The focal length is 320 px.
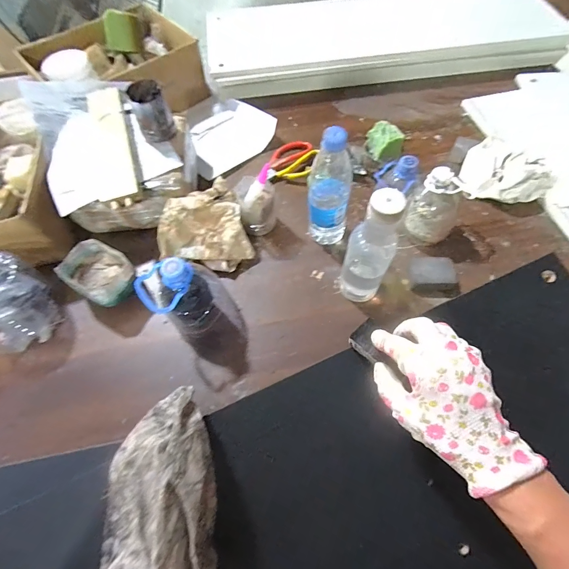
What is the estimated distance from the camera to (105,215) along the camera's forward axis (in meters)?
0.559

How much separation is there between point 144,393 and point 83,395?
0.089m

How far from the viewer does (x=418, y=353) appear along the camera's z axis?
0.277 metres

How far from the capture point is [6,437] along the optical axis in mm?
450

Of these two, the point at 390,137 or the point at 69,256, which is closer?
the point at 69,256

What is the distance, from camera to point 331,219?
52.0cm

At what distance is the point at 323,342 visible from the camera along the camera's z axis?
51.1cm

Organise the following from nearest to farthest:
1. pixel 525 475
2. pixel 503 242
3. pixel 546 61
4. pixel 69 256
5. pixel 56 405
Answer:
1. pixel 525 475
2. pixel 56 405
3. pixel 69 256
4. pixel 503 242
5. pixel 546 61

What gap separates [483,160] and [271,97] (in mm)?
487

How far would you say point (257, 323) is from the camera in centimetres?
52.4

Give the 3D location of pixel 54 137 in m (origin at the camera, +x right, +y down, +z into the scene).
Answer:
(-0.409, -0.261, 0.573)

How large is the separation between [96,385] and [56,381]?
68mm

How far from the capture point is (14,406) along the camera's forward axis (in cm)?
46.8

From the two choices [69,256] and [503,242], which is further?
[503,242]

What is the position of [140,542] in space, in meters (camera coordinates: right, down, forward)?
(-0.122, 0.220, 0.275)

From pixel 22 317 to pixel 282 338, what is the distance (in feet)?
1.335

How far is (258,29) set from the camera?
825mm

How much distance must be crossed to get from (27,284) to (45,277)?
37 mm

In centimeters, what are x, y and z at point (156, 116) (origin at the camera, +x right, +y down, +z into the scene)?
(-21.0, -27.6, 53.1)

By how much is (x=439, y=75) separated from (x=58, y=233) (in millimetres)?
880

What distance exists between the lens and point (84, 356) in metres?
0.503

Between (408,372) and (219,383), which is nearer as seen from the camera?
(408,372)

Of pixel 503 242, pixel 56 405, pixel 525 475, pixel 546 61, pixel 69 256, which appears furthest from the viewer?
pixel 546 61
